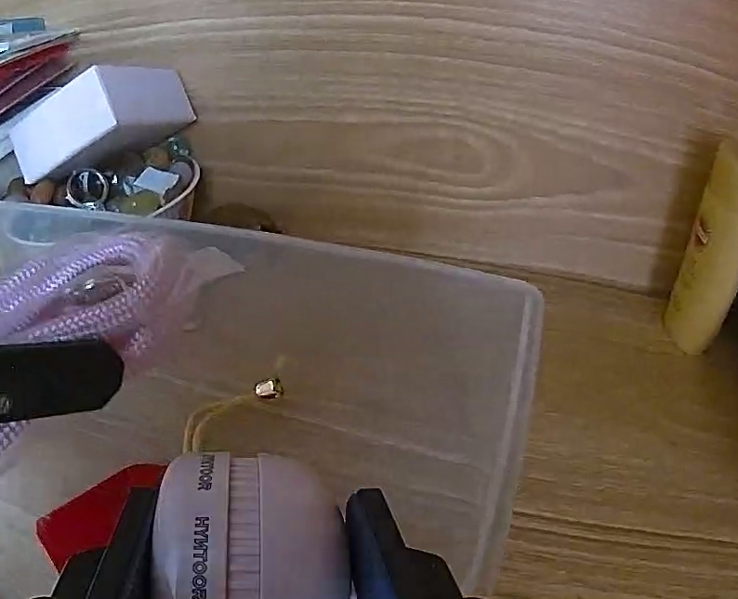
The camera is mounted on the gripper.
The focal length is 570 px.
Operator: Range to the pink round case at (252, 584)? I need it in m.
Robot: 0.086 metres.
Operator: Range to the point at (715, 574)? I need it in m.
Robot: 0.168 metres.
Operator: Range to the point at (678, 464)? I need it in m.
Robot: 0.209 metres.
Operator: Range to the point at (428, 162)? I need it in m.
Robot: 0.295 metres.
